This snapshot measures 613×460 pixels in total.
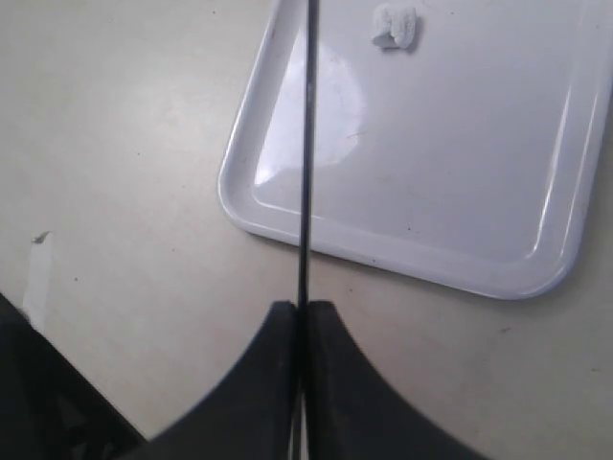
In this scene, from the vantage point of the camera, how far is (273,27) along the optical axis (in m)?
0.296

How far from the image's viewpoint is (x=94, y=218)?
312mm

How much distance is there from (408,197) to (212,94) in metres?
0.144

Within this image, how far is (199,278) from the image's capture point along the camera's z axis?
0.278m

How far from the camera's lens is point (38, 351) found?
301 mm

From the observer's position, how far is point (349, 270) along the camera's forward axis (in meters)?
0.252

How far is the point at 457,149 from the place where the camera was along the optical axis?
0.813 feet

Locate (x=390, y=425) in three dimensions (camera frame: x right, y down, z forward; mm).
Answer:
(12, 30, 67)

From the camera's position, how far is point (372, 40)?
0.906ft

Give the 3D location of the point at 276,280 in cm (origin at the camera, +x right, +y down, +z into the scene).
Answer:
(-1.6, 3.9, 26.3)

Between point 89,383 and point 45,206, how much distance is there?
12.4 centimetres

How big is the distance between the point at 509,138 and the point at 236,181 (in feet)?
0.497

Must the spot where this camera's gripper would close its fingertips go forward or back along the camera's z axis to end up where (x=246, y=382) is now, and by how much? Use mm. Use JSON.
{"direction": "back", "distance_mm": 41}

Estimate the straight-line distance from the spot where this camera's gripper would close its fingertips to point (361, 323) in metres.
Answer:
0.130

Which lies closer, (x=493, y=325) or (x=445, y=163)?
(x=493, y=325)

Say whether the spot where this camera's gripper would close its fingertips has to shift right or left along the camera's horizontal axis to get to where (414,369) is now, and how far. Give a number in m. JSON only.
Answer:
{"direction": "right", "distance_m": 0.054}

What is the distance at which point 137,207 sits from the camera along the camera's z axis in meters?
0.303

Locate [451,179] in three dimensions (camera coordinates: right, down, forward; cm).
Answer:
(7.6, -1.6, 24.5)

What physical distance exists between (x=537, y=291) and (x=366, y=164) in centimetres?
10.5

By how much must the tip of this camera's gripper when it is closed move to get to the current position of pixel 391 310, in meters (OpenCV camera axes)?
(0.044, 0.019, 0.121)

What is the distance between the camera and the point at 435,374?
22.8 centimetres

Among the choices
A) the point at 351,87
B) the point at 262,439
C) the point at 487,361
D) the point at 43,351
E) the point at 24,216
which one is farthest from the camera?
the point at 24,216

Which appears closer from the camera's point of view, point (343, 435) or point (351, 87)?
point (343, 435)

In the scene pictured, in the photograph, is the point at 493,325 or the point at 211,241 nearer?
the point at 493,325

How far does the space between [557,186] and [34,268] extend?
31.8 cm

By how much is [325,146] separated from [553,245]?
127 mm

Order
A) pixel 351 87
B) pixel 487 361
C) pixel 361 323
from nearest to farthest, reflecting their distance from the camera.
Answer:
pixel 487 361
pixel 361 323
pixel 351 87
